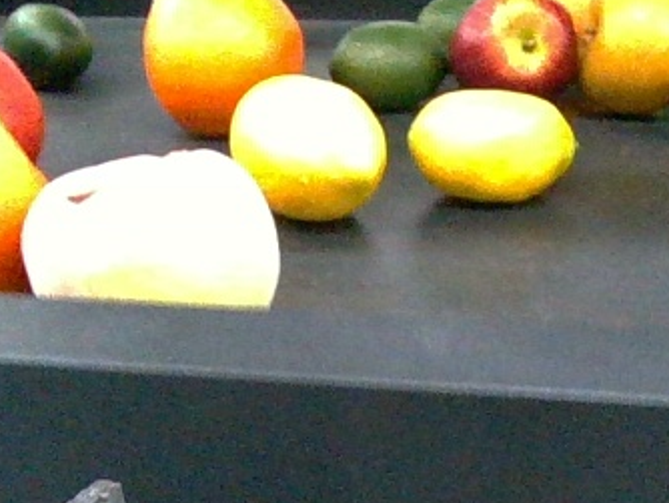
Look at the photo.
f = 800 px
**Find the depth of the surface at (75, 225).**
around 23.1 cm

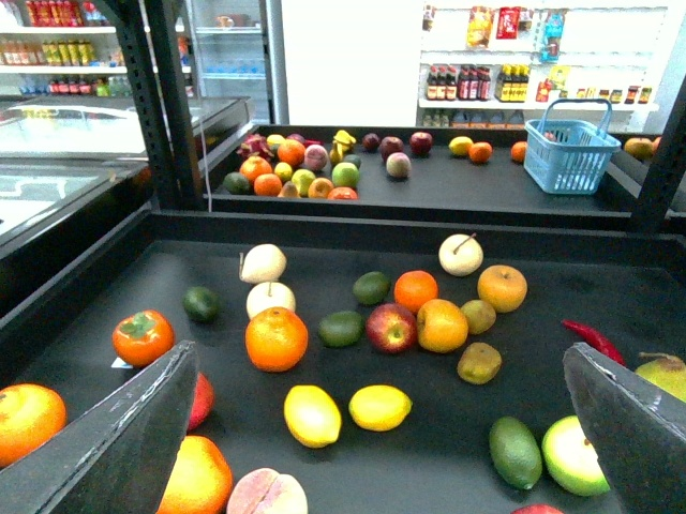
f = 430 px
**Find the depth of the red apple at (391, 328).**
around 66.9 cm

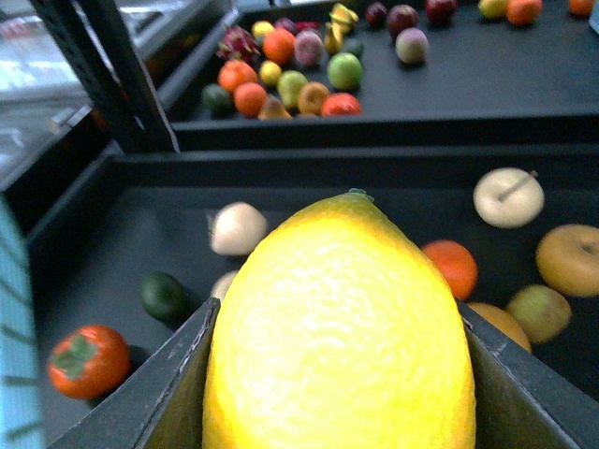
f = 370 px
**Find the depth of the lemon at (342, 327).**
around 6.9 cm

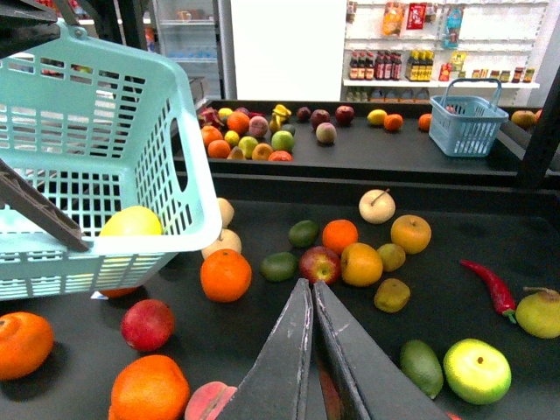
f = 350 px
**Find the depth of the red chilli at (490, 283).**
around 67.7 cm

